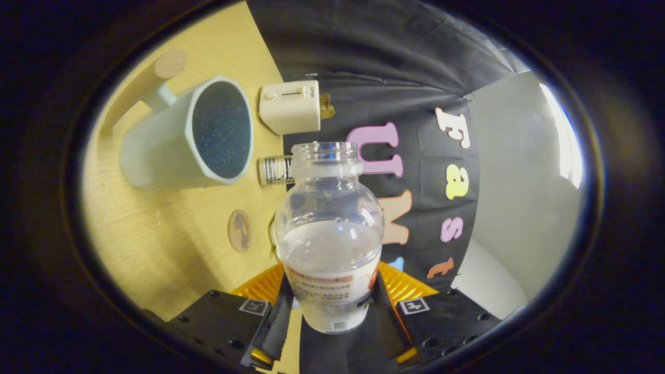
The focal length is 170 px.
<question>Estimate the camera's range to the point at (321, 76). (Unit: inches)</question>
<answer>The point at (321, 76) sits about 27.3 inches away.</answer>
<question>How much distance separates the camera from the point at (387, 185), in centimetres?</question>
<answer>83.1 centimetres or so.</answer>
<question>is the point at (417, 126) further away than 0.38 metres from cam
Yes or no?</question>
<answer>Yes.</answer>
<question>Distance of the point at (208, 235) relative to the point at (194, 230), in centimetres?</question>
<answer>roughly 2.8 centimetres</answer>
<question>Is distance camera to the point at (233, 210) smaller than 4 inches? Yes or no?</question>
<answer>No.</answer>
